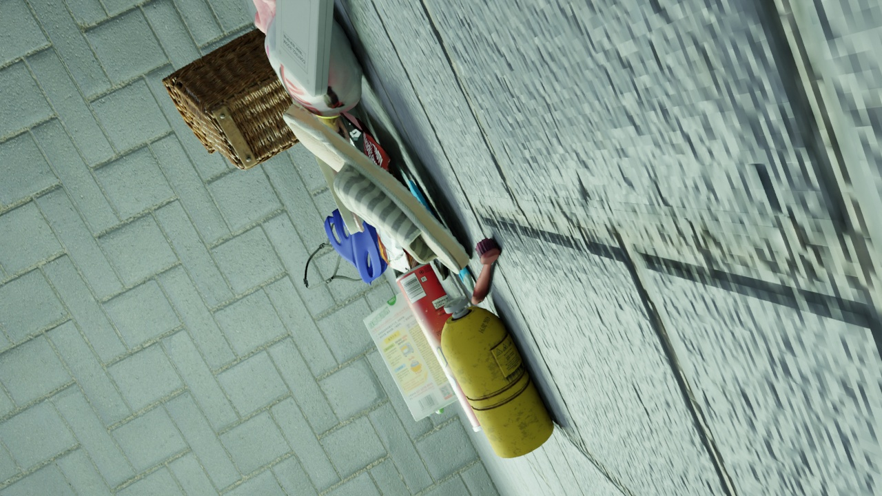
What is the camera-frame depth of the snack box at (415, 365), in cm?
88.3
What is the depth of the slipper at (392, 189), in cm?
66.9
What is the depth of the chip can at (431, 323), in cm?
80.3
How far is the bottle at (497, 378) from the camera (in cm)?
64.9
